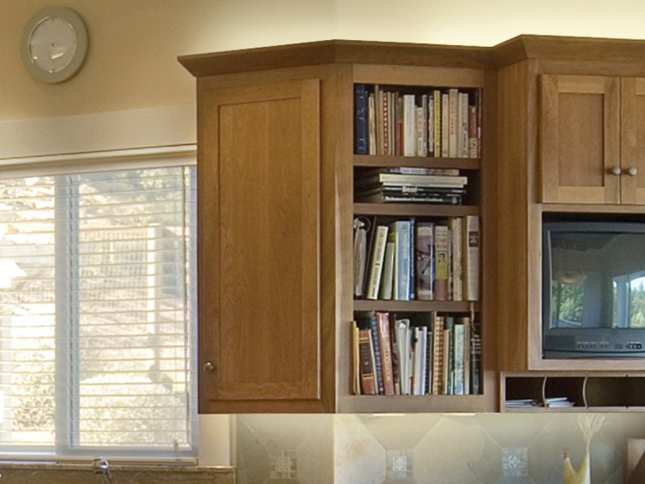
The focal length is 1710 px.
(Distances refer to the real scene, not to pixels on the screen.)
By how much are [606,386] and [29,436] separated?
1.97m

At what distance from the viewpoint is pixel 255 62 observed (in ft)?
17.3

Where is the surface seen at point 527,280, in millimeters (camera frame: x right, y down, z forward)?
(612, 115, 5152)

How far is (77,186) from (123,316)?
479mm

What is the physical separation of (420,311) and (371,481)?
0.59 m

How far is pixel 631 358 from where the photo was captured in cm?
528

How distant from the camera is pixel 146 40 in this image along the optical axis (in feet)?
18.9

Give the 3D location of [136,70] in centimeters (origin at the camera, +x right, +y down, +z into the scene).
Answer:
(-63, -58, 575)

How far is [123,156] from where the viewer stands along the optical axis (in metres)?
5.77

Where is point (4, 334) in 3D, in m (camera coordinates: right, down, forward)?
(-1.12, 0.32, 5.95)

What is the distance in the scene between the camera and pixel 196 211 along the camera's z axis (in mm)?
5667

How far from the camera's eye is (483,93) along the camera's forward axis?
5.31 meters

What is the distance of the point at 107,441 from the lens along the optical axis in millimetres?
5787

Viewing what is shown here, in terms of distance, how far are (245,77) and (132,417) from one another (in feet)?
4.10

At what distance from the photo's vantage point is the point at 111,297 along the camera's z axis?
5.80 meters

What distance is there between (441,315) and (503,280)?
0.22 metres

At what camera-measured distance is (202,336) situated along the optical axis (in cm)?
535

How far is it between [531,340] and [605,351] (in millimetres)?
252
